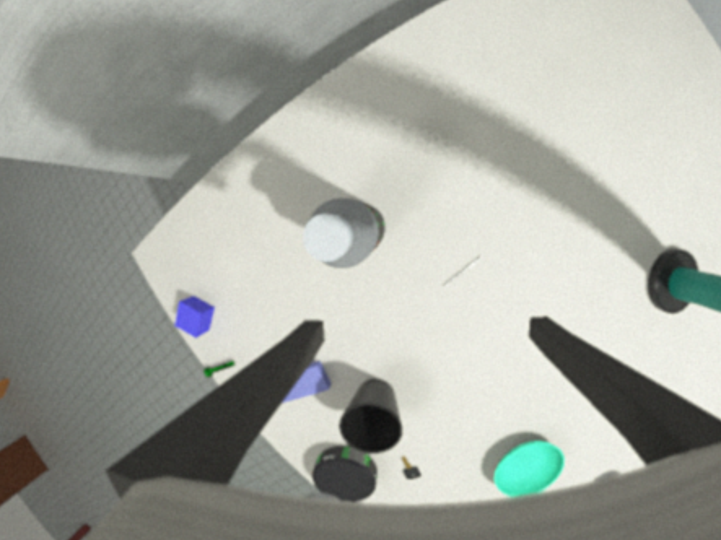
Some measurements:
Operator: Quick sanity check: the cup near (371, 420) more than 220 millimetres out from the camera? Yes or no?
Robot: Yes.
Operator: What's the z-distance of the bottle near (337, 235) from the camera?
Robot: 224 millimetres.
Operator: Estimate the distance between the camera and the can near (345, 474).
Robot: 413 millimetres.
